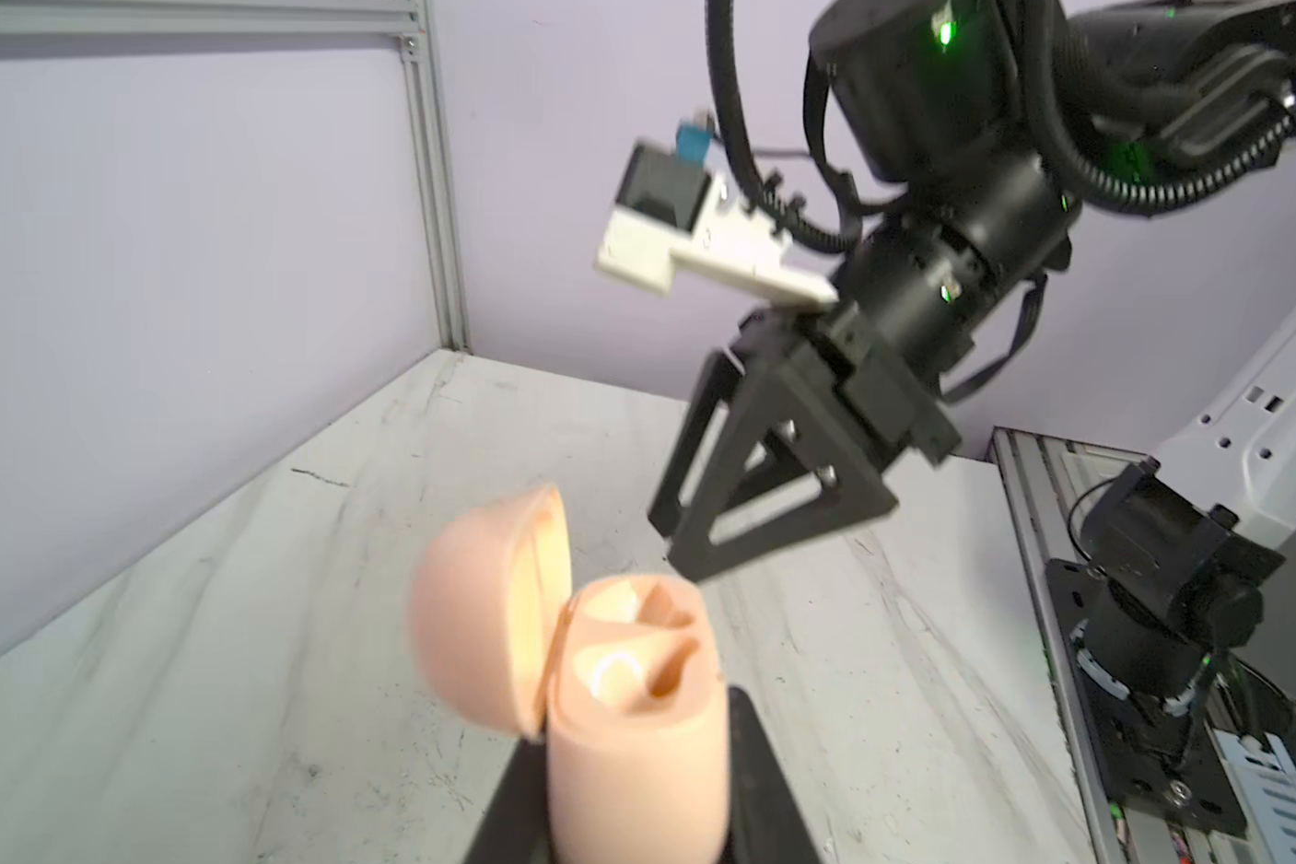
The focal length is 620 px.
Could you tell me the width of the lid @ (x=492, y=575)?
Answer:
1.8cm.
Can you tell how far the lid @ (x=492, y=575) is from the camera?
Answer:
7.1cm.
